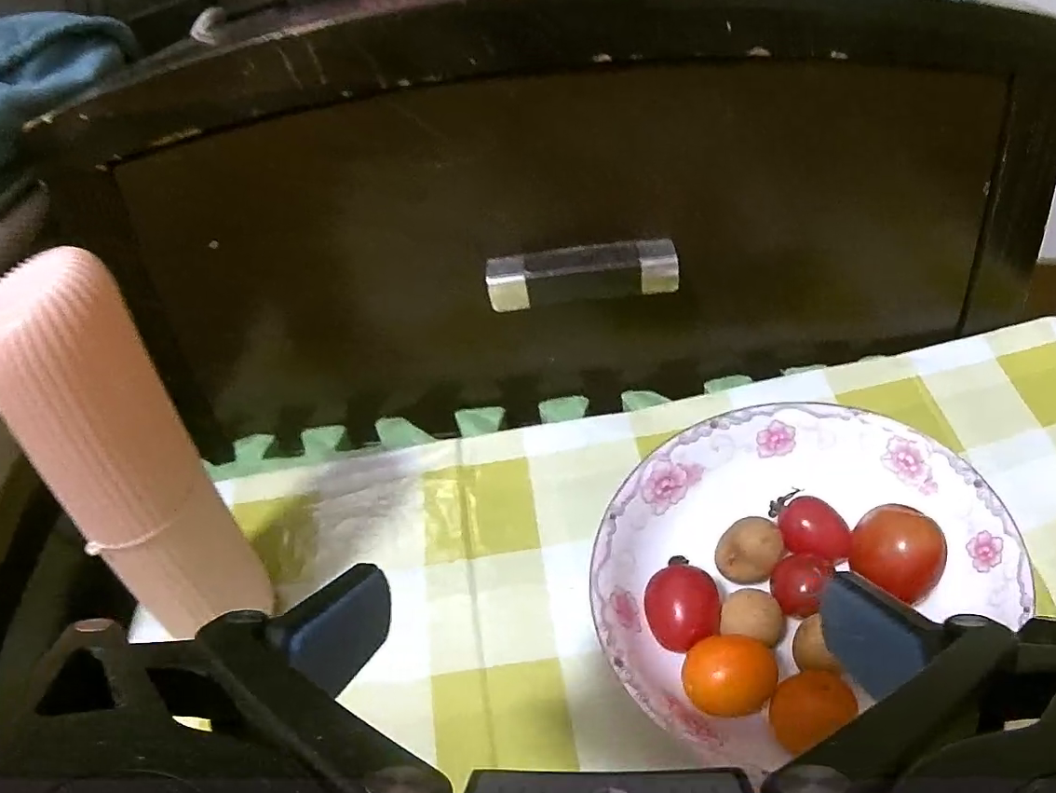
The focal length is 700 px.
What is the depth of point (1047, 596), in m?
0.274
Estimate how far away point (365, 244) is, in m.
0.316
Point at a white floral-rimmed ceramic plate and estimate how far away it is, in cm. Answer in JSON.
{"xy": [728, 466], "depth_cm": 32.7}
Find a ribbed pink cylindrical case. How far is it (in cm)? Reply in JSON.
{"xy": [60, 357], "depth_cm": 16.2}
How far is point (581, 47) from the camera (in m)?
0.266
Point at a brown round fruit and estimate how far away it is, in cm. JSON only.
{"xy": [749, 551], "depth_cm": 27.7}
